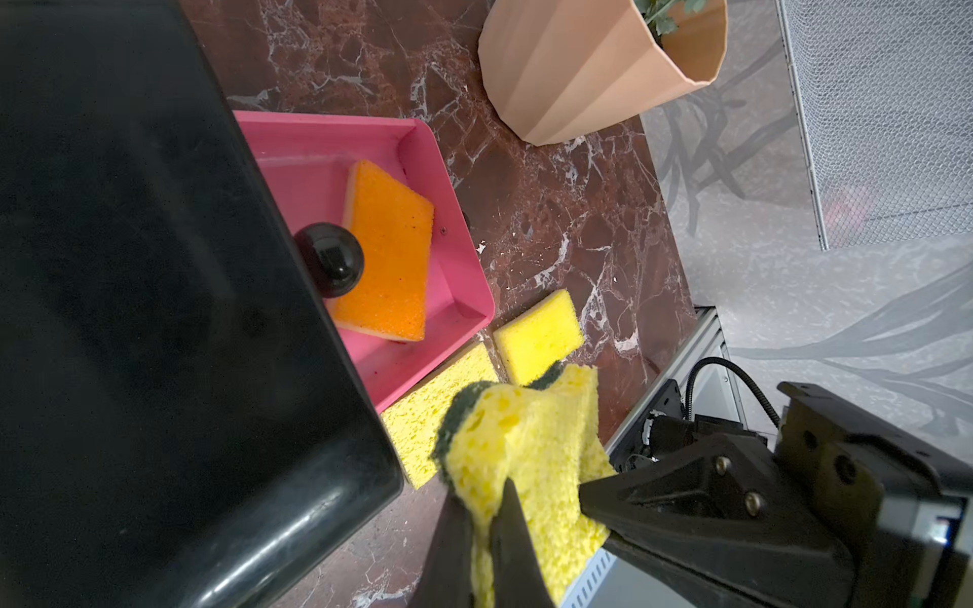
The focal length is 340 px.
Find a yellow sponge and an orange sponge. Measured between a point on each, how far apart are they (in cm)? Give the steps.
Yellow sponge: pixel (542, 336), depth ≈ 39.8 cm
Orange sponge: pixel (386, 214), depth ≈ 25.6 cm
Gap in the image plane ≈ 17.2 cm
Depth gap = 39.8 − 25.6 = 14.2 cm
Total distance = √(gap in the image plane² + depth gap²) = √(17.2² + 14.2²) = 22.3 cm
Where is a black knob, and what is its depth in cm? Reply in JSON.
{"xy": [329, 248], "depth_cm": 13.8}
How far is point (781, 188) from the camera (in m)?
0.545
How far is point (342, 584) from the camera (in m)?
0.281
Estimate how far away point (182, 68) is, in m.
0.098
